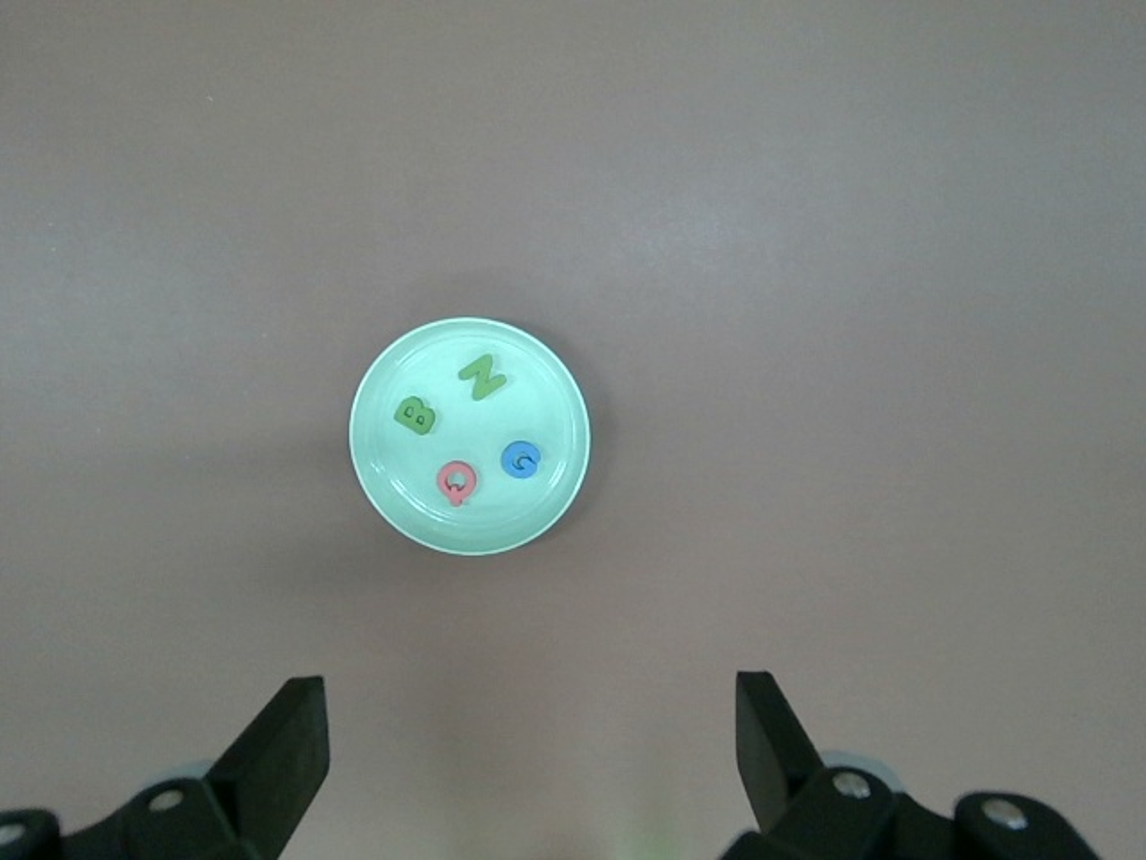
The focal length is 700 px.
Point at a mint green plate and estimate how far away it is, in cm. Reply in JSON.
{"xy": [468, 412], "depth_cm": 58.7}
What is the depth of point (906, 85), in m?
0.541
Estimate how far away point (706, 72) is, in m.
0.543
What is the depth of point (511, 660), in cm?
62.5
